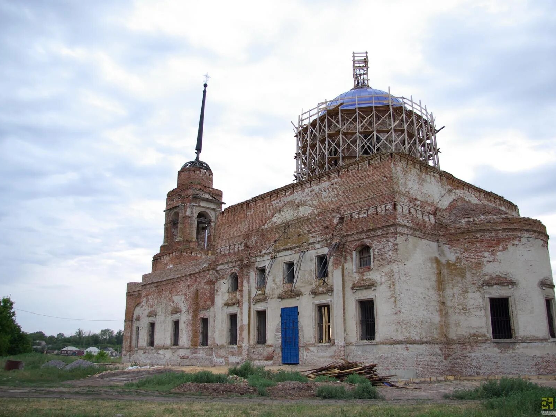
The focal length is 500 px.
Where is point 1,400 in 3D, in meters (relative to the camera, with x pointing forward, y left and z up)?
(11.32, 6.23, -4.34)

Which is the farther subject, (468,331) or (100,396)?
(468,331)

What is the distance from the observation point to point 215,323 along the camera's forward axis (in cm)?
2432

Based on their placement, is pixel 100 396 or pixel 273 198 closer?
pixel 100 396

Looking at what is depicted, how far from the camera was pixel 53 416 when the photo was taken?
28.5 ft

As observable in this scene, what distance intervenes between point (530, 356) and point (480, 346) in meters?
1.58

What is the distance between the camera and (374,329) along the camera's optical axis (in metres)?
17.4

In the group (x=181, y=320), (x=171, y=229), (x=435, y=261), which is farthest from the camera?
(x=171, y=229)

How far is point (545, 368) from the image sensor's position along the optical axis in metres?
16.3

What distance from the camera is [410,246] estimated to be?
17.6 meters

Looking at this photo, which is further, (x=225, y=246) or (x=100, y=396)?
(x=225, y=246)

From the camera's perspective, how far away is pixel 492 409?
930cm

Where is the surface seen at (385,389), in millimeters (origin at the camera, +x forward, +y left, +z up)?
(14249, -3108, -5198)

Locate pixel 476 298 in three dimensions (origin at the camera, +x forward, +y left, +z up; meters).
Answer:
(17.37, -6.98, -3.17)

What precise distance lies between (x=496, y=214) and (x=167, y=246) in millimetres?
23621

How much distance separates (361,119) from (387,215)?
1007cm

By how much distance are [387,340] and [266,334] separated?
6.51 meters

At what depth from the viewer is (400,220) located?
17.5 m

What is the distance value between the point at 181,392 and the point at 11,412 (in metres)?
4.88

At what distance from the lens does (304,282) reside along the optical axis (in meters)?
20.1

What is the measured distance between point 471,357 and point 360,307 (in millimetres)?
4074

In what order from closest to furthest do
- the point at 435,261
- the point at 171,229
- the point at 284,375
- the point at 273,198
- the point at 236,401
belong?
1. the point at 236,401
2. the point at 284,375
3. the point at 435,261
4. the point at 273,198
5. the point at 171,229

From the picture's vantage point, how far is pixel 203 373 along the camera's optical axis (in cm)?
1503
